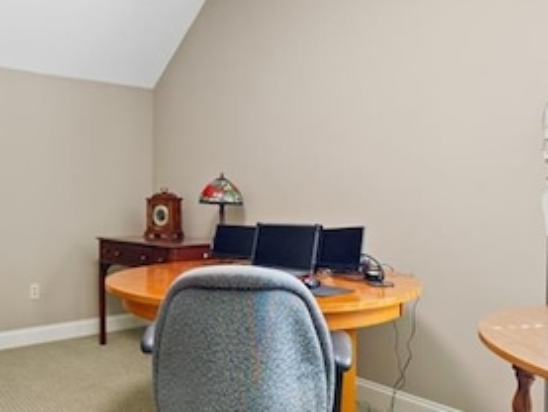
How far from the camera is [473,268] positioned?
2448 mm

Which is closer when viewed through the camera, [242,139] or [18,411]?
[18,411]

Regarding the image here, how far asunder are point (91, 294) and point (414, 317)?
2.57 metres

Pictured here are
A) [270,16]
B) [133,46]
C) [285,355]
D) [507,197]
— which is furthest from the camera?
[133,46]

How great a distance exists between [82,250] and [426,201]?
268 cm

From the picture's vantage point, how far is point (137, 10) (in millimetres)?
3727

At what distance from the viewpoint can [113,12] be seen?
3635 millimetres

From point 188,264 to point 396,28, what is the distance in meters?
1.66

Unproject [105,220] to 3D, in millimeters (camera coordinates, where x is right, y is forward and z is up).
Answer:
(-1411, 4177, -123)

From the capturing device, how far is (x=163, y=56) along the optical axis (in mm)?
4213

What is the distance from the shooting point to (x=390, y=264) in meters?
2.74

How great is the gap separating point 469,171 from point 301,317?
1.46m

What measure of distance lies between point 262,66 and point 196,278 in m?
2.44

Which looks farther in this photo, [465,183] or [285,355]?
[465,183]

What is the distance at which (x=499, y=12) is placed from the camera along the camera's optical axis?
236 cm

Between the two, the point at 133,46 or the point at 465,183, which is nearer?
the point at 465,183

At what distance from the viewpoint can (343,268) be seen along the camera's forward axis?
101 inches

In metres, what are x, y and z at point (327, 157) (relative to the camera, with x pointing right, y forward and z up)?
(0.28, 3.03, 0.28)

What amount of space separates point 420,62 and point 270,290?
5.79 ft

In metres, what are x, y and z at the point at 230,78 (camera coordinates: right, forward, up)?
(-0.33, 3.69, 0.91)

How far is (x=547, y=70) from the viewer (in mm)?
2234

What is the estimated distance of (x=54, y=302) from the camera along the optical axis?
3.84m

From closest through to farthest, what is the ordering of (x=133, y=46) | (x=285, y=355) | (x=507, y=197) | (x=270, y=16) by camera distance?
(x=285, y=355)
(x=507, y=197)
(x=270, y=16)
(x=133, y=46)
